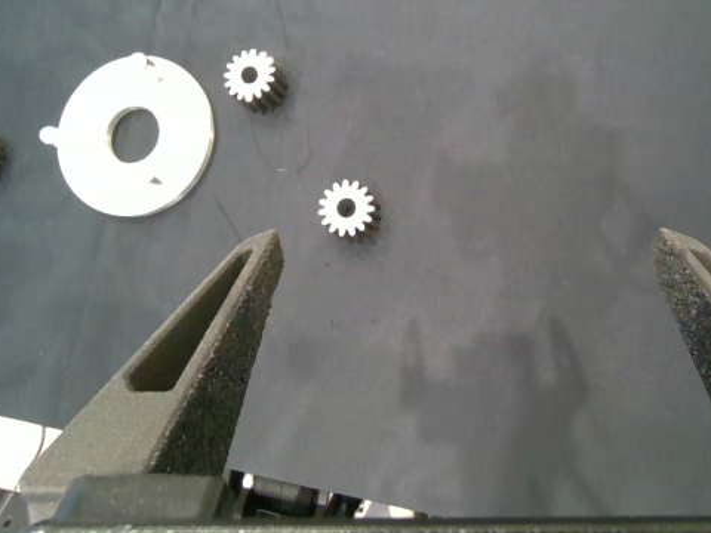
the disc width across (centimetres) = 13.9
